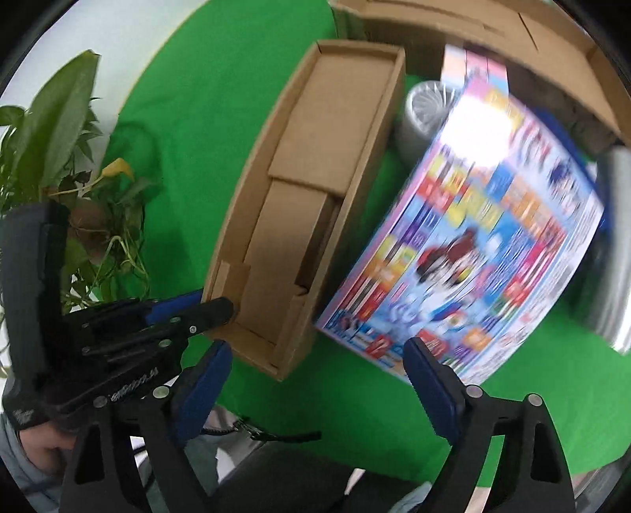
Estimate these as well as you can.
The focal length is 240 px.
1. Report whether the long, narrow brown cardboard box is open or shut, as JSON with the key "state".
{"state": "open"}
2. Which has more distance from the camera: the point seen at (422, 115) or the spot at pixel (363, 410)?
the spot at pixel (363, 410)
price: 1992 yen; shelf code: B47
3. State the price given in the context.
1992 yen
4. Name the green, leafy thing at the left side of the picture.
A plant
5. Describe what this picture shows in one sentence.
Black gripper parts are seen over a green surface holding an empty-looking brown cardboard box, a colourful illustrated box and some metallic items, with a leafy plant to the left.
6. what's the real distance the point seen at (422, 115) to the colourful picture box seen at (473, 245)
about 8.4 cm
